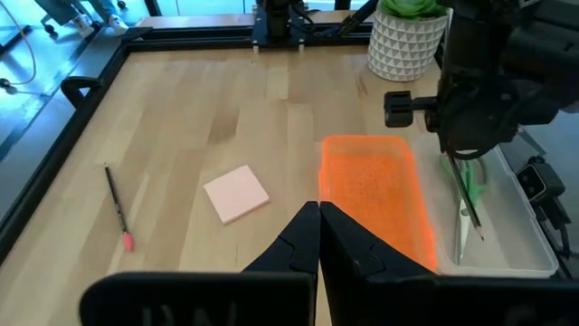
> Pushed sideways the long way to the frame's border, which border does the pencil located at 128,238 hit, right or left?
right
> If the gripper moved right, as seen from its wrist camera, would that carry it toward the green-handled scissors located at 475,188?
yes
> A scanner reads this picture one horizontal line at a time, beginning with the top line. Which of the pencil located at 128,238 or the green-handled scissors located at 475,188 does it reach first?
the green-handled scissors
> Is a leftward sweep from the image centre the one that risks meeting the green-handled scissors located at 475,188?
no
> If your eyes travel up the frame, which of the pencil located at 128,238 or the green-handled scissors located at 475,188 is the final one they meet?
the green-handled scissors
